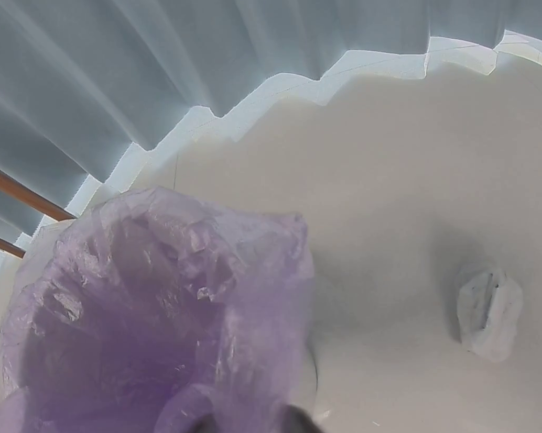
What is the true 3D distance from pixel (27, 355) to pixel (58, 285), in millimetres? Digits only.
57
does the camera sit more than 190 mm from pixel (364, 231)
yes
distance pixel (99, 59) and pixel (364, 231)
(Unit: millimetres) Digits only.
563
